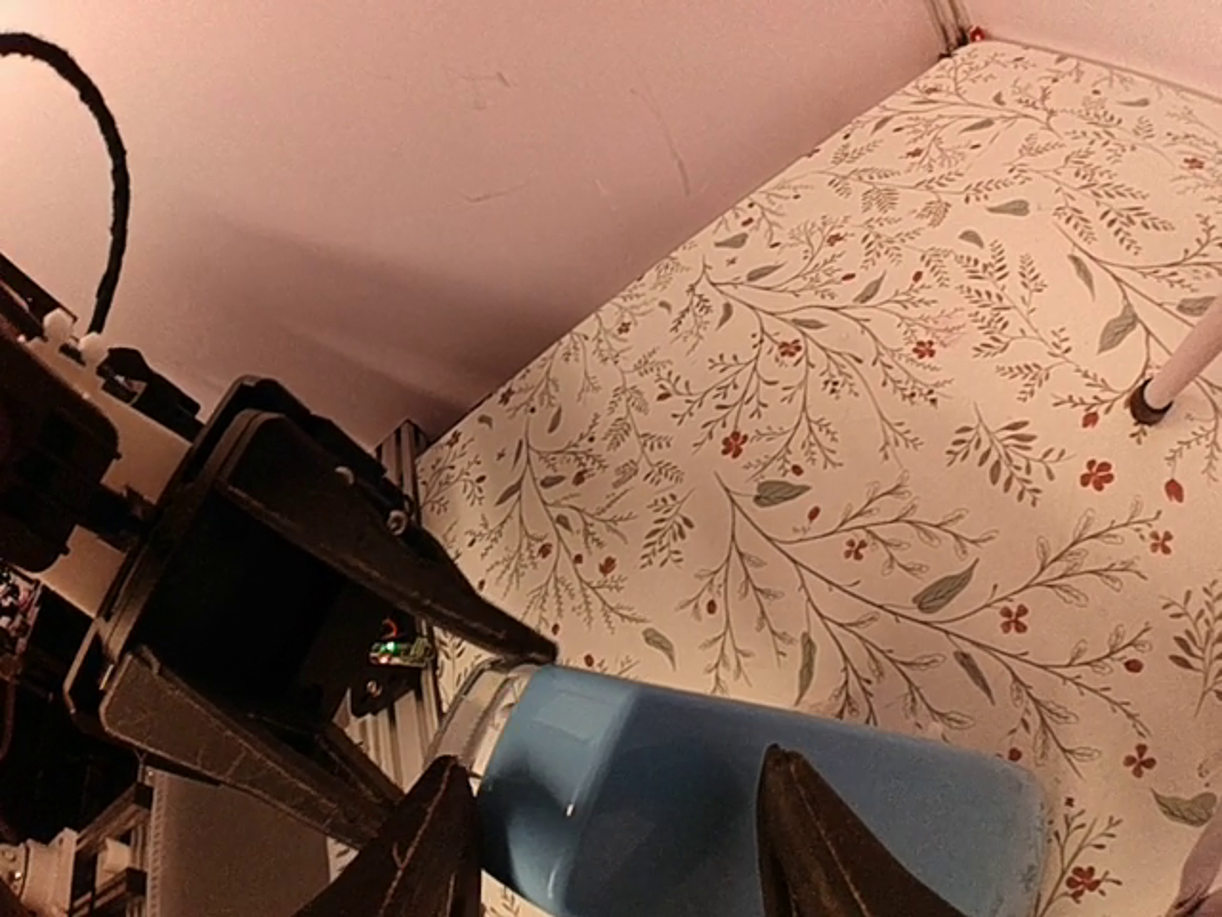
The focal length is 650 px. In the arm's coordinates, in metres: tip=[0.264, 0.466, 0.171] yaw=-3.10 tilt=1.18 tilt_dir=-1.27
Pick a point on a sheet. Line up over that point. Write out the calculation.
Sheet: at (833, 472)
Where the gripper would land: (622, 787)
Gap right in the image ≈ 0.012 m
Gap up in the image ≈ 0.166 m
Image right, in the arm's axes = (cos(yaw), sin(yaw)) = (cos(-3.10), sin(-3.10)) = (-0.999, -0.042)
Image up, in the arm's axes = (-sin(yaw), cos(yaw)) = (0.042, -0.999)
Move = gap right · image right + gap up · image up = 0.012 · (-0.999, -0.042) + 0.166 · (0.042, -0.999) = (-0.005, -0.166) m
New position = tip + move = (0.264, 0.466) + (-0.005, -0.166) = (0.259, 0.300) m
Length of the move = √((-0.005)² + (-0.166)²) = 0.166 m
Already lined up (within 0.02 m)? 0.166 ≥ 0.02, so no
